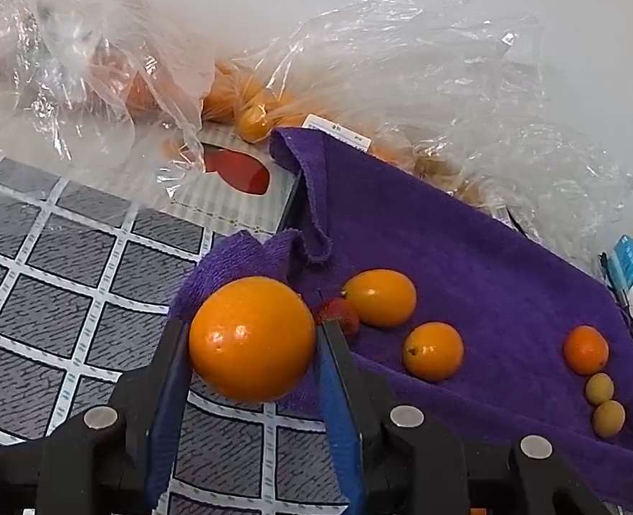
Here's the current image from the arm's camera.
The smaller orange at (252,338) and the kumquats at (433,351): which one is nearer to the camera?
Options: the smaller orange | the kumquats
Answer: the smaller orange
please estimate depth for the spot at pixel (37,135)
Options: 0.122 metres | 0.207 metres
Answer: 0.207 metres
How far apart, point to point, are the spot at pixel (543,191) and the smaller orange at (252,338)?
Options: 0.228 metres | 0.431 metres
Answer: 0.431 metres
distance from camera to the spot at pixel (263,171)?
Options: 0.328 metres | 0.150 metres | 1.583 metres | 0.721 metres
Answer: 0.328 metres
Camera-to-spot at pixel (543,191) range?
Options: 0.433 metres | 0.771 metres | 2.446 metres | 1.373 metres
Answer: 0.433 metres
In this photo, does the spot at pixel (183,476) lie less than 0.2 metres from the point the shot was taken from?
Options: No | Yes
Answer: Yes
Depth-wise, the spot at pixel (59,277) or the spot at pixel (531,405): which comes first?
Options: the spot at pixel (59,277) | the spot at pixel (531,405)
Answer: the spot at pixel (59,277)
